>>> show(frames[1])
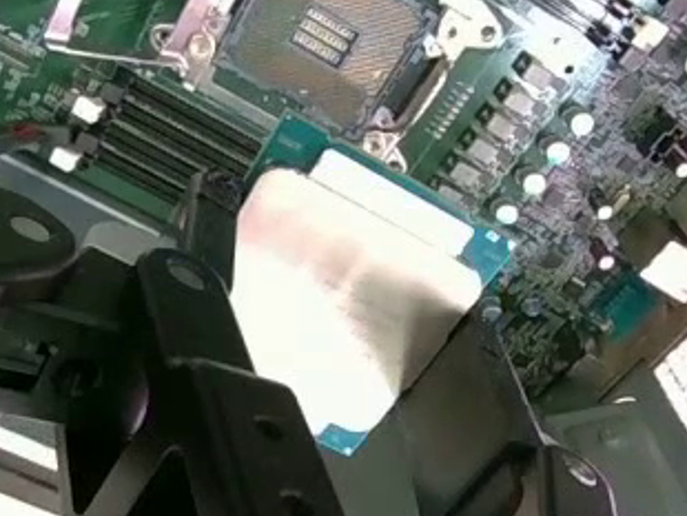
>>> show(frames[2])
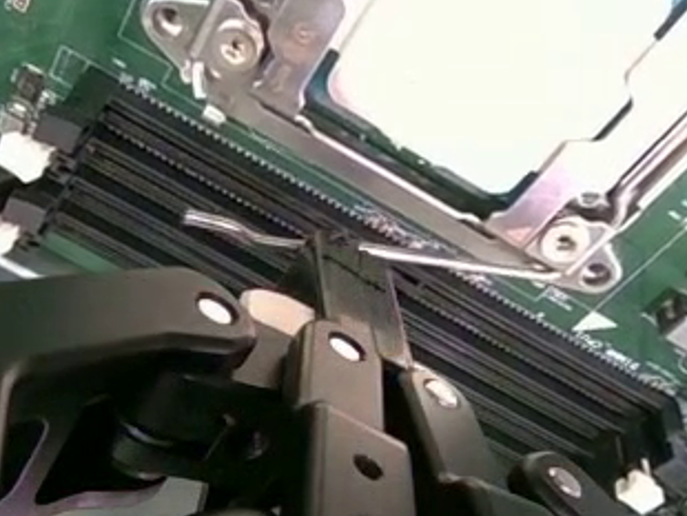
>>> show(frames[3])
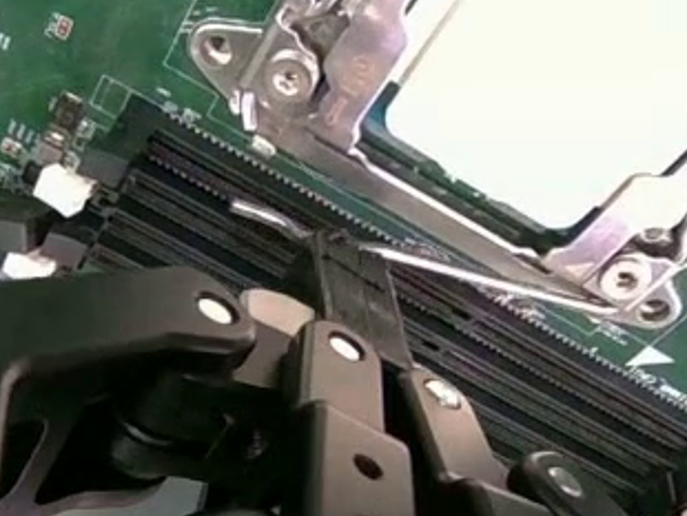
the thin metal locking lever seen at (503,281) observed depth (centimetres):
17
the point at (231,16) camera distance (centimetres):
15
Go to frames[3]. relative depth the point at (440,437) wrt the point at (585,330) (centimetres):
-6
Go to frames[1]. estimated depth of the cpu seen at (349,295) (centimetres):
15
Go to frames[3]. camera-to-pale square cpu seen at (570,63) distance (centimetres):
14
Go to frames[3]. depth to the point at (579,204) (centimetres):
15
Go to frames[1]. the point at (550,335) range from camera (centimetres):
37
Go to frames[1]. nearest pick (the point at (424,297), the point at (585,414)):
point at (424,297)
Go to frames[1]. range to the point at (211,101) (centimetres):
31
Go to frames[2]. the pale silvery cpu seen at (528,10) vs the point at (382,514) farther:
pale silvery cpu seen at (528,10)
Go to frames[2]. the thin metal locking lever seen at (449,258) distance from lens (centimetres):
18
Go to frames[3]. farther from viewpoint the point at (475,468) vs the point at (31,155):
point at (31,155)
